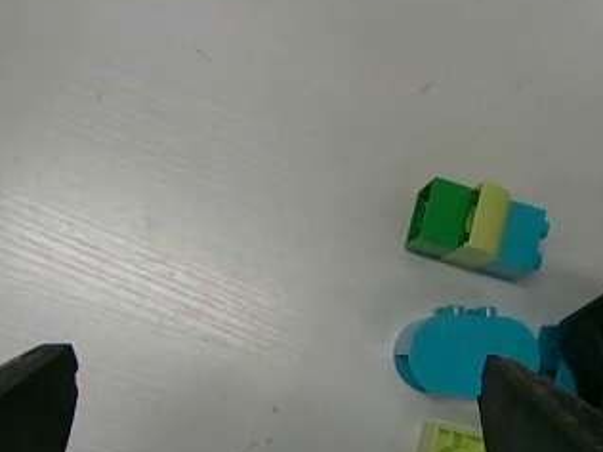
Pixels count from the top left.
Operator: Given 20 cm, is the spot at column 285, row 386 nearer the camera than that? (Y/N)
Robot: N.
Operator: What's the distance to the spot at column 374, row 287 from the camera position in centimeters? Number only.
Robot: 37.6
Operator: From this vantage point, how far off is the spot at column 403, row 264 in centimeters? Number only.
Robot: 38.0
